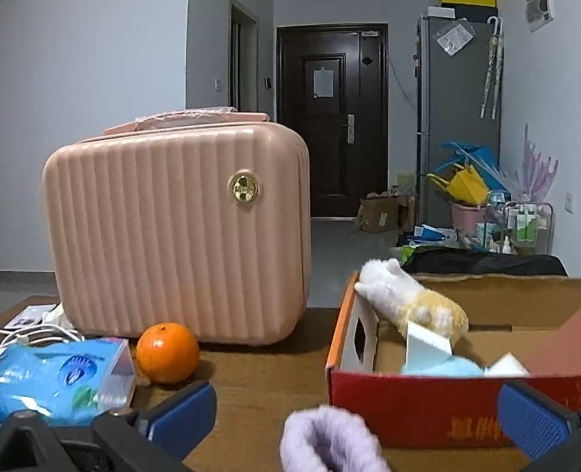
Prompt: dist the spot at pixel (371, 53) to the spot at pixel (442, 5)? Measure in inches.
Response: 67.0

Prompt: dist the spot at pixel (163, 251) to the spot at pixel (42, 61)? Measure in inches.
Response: 123.1

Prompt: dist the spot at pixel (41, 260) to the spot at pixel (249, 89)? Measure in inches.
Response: 91.4

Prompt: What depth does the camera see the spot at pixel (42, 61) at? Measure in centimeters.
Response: 271.1

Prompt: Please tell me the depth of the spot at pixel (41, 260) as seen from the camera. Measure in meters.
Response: 3.092

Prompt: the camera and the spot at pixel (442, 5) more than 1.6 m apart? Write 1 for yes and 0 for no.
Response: 1

